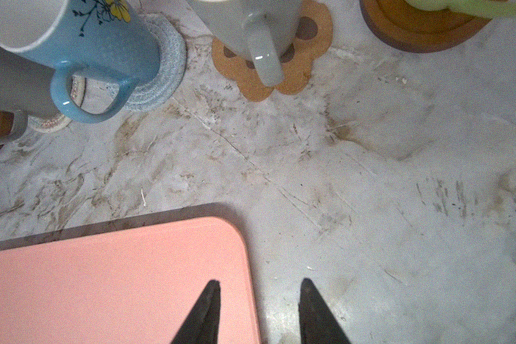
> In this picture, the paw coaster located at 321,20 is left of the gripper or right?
right
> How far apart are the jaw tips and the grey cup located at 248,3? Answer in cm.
13.3 centimetres
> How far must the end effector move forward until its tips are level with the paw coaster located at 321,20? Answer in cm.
17.9 centimetres
